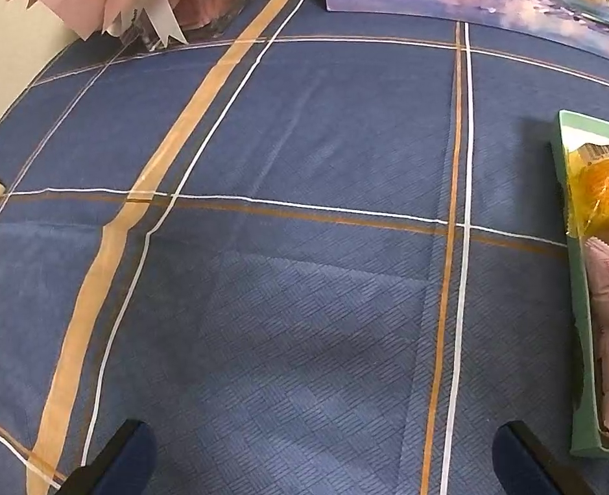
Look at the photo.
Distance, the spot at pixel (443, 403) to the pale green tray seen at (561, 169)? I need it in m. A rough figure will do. Best guess: 0.17 m.
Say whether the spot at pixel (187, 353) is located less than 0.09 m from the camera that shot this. No.
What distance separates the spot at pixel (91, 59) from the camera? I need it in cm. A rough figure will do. 49 cm.
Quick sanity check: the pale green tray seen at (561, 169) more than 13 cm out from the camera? Yes.
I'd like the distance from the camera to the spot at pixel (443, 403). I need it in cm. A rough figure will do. About 17 cm.
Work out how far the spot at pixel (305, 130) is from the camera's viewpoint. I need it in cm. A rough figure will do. Its depth is about 29 cm.
